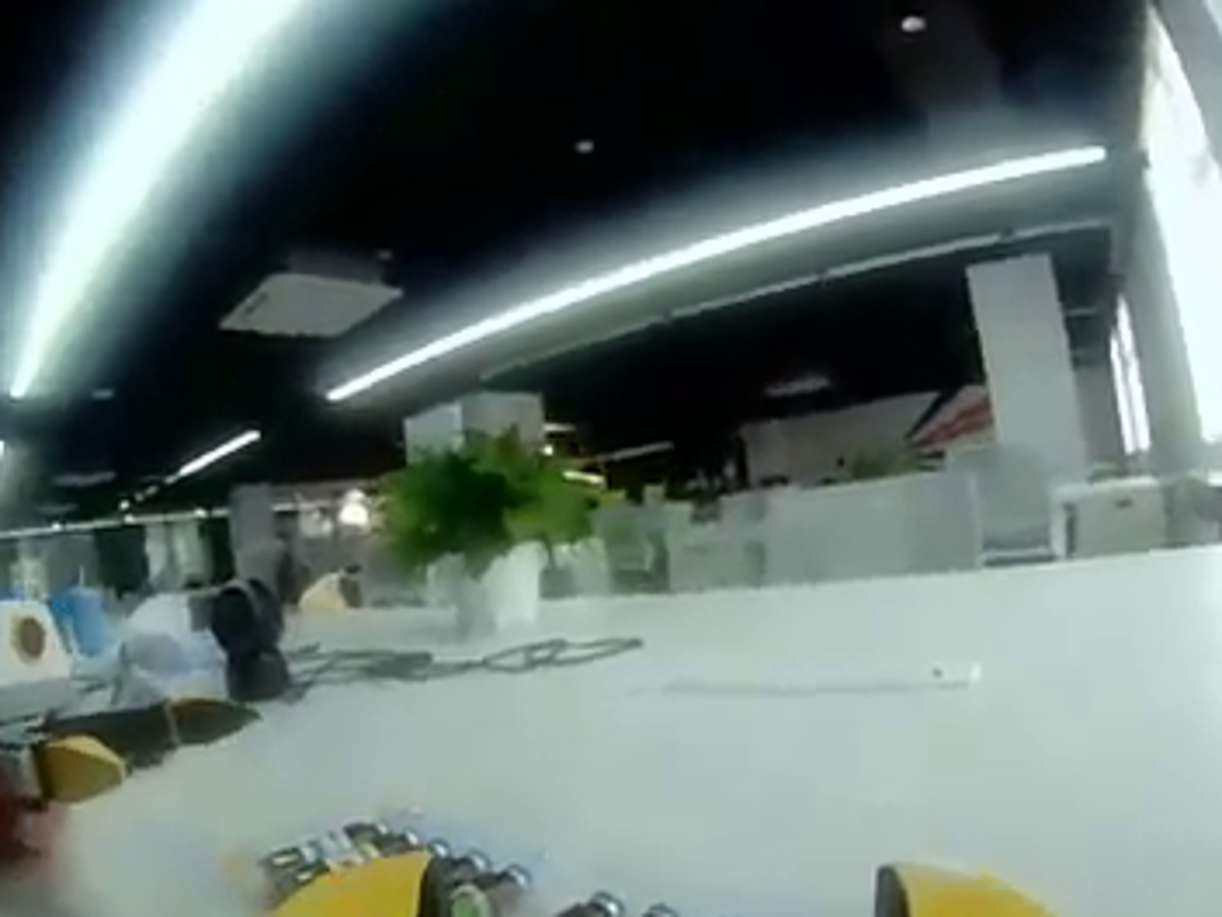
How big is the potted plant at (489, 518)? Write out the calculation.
True size ≈ 26.3 cm
Edge pixels: (431, 454), (541, 575)
Size in pixels = √((541 - 431)² + (575 - 454)²) = 164 px
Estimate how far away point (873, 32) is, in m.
2.53
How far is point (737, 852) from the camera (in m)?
0.29
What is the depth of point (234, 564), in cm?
548.1
